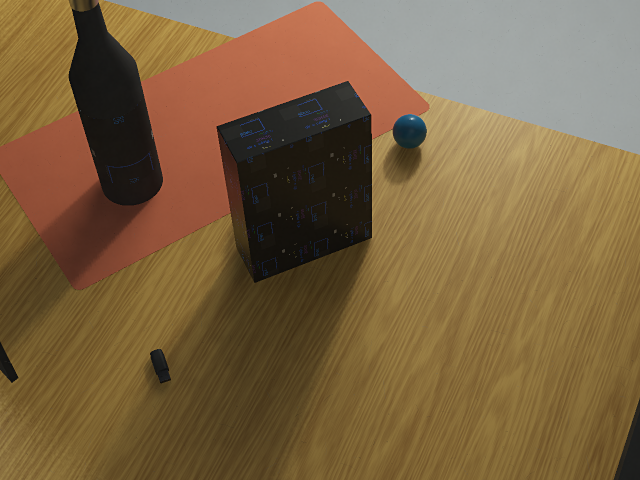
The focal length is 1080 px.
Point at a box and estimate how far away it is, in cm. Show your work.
Pixel: (299, 179)
Opposite edges: (230, 206), (371, 157)
Apparent size = sqrt((371 - 230)^2 + (206 - 157)^2) = 149 px
Actual size: about 16.2 cm
Distance from the camera = focal length * actual size / apparent size = 1080 * 16.2 / 149 = 117.4 cm
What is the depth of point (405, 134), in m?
1.330
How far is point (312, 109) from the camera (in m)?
1.121
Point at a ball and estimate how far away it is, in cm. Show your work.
Pixel: (409, 131)
Opposite edges: (410, 114), (410, 148)
Apparent size = 148 - 114 = 34 px
Actual size: about 4.2 cm
Distance from the camera = focal length * actual size / apparent size = 1080 * 4.2 / 34 = 133.4 cm
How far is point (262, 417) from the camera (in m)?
1.135
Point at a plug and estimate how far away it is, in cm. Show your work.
Pixel: (160, 365)
Opposite edges: (155, 350), (165, 381)
Apparent size = sqrt((165 - 155)^2 + (381 - 350)^2) = 33 px
Actual size: about 3.7 cm
Distance from the camera = focal length * actual size / apparent size = 1080 * 3.7 / 33 = 121.1 cm
